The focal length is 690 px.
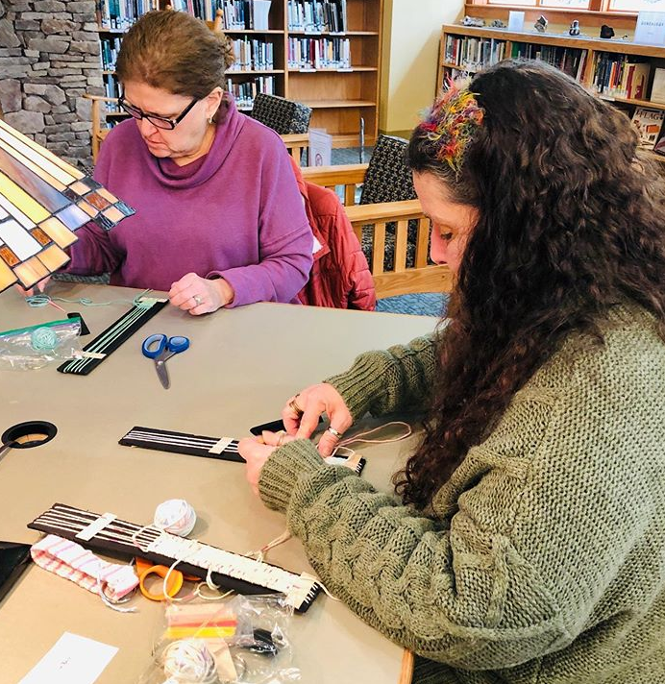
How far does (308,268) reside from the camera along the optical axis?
5.63 ft

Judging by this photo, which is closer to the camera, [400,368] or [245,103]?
[400,368]

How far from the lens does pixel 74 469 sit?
996 millimetres

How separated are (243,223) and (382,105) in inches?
216

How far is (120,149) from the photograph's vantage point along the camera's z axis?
5.48ft

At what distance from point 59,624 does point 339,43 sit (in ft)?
21.0

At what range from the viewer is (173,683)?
0.68 m

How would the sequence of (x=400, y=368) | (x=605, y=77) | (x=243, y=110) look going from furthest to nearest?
(x=243, y=110), (x=605, y=77), (x=400, y=368)

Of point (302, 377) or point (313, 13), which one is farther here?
point (313, 13)

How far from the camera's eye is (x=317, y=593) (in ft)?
2.63

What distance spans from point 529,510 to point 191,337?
0.87m

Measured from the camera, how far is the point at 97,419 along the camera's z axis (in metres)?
1.12

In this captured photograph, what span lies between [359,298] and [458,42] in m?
5.00

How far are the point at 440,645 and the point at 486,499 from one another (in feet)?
0.54

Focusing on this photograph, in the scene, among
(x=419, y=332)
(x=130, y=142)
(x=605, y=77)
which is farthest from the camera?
(x=605, y=77)

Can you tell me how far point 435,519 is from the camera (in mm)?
868

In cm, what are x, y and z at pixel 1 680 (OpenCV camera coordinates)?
(-33, 34, 69)

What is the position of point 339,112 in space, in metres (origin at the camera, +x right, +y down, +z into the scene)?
(0.07, -2.27, 6.81)

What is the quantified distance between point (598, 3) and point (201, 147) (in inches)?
186

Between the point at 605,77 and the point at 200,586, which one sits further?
the point at 605,77

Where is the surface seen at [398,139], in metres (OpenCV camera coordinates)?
(0.28, -0.85, 2.89)

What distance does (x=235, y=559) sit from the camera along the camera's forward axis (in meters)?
0.83

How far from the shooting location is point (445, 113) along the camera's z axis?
0.85 metres
